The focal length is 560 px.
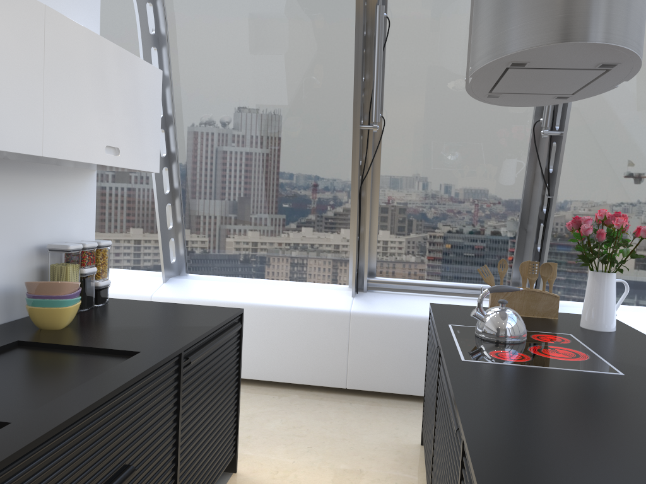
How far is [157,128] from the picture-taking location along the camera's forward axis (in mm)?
2804

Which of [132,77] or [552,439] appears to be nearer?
[552,439]

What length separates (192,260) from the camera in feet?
15.6

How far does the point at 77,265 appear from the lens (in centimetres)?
250

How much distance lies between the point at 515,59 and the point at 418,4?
2089 mm

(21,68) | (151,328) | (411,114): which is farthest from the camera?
(411,114)

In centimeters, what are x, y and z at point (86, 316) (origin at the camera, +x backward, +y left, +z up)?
(-247, 104, -33)

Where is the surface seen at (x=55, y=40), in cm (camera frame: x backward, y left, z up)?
(-197, 94, 71)

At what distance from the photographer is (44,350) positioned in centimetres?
198

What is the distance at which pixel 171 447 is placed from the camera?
2.04 meters

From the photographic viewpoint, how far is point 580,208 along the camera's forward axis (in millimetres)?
4094

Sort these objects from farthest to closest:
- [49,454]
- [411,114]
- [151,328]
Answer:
[411,114] > [151,328] > [49,454]

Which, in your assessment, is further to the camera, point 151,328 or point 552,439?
point 151,328

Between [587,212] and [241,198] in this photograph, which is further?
[241,198]

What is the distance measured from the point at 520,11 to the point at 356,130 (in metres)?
2.32

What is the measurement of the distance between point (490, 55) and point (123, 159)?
5.22 feet

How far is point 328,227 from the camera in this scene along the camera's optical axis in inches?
175

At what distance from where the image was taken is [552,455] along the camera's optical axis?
1.29 metres

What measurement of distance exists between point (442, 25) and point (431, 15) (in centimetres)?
10

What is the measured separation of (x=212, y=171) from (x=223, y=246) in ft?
2.09

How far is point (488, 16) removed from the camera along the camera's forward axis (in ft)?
6.63

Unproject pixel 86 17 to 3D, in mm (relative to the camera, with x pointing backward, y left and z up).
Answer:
(-2733, 1154, 1095)

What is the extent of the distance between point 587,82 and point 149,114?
76.8 inches
